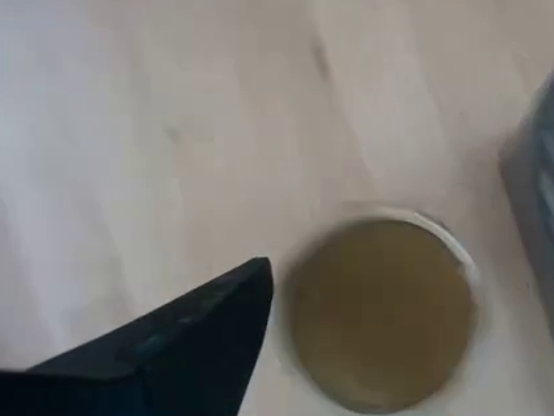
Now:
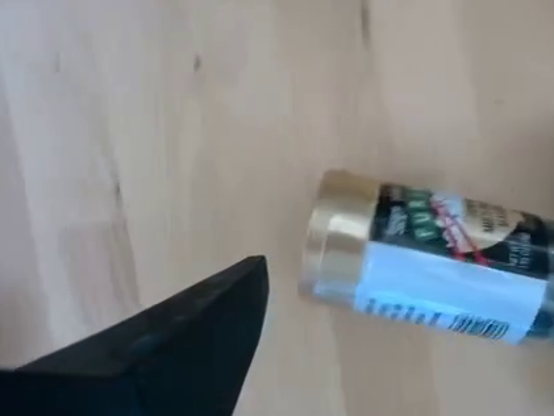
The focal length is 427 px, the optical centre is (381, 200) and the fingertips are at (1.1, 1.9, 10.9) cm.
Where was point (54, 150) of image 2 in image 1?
[54, 237]
